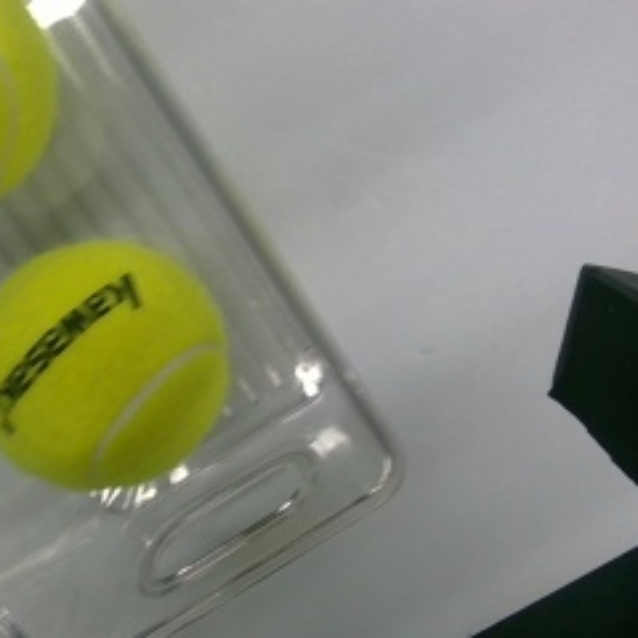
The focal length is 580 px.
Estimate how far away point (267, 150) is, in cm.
18.6
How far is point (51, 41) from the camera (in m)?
0.175
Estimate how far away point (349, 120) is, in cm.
18.5
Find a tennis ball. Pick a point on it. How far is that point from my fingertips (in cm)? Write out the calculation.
Where the fingertips would meet: pixel (273, 294), depth: about 10.8 cm
Tennis ball: pixel (107, 362), depth: about 13.5 cm
Forward = object depth - fingertip depth = 13.5 - 10.8 = 2.7 cm
Right of the fingertips: about -3.7 cm
Down from the fingertips: about 1.5 cm
Straight-line distance = sqrt(forward^2 + right^2 + down^2) = sqrt(2.7^2 + (-3.7)^2 + 1.5^2) = 4.8 cm
